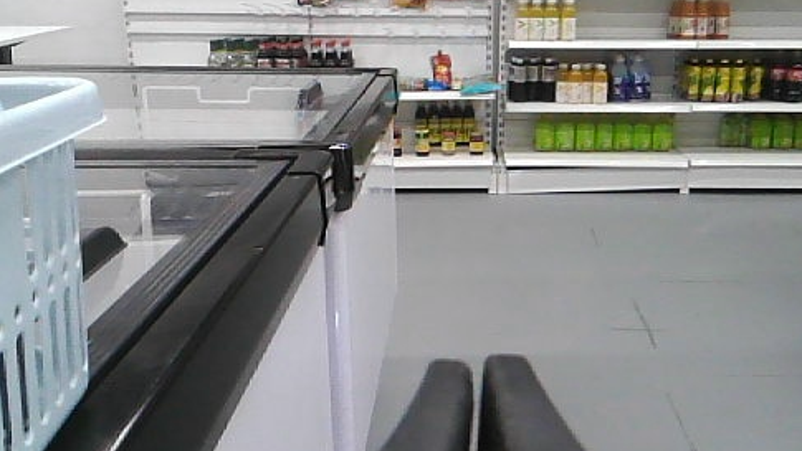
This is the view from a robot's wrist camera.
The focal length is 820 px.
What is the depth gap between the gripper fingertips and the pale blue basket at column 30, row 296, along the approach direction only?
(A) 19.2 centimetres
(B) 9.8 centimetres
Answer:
A
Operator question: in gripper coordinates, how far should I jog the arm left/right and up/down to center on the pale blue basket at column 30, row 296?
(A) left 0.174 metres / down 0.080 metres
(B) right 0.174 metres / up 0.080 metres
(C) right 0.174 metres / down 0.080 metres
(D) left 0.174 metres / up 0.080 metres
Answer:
A
